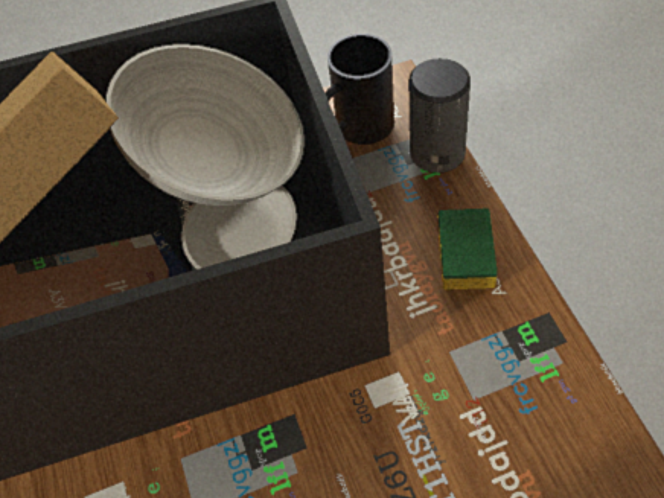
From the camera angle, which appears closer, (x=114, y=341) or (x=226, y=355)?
(x=114, y=341)

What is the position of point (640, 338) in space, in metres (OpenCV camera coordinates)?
(0.602, 0.176, 1.450)

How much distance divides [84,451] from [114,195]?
0.298 m

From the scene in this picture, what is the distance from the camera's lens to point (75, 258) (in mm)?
755

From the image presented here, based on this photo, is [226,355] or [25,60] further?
[25,60]

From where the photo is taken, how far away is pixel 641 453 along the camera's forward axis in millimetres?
677

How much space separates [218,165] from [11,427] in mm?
284

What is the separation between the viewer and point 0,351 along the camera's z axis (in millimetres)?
564

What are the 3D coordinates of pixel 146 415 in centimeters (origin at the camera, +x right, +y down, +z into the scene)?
(-16.9, 15.2, 70.8)

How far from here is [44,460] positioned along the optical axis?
72.1 cm

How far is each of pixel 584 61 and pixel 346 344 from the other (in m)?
1.440

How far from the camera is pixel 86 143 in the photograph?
57.0cm

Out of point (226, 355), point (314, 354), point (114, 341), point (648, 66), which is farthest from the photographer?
point (648, 66)

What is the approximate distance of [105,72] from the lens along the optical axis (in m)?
0.751

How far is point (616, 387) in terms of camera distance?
715 mm

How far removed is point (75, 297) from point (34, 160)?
0.659 ft

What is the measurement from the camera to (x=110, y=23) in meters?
2.128
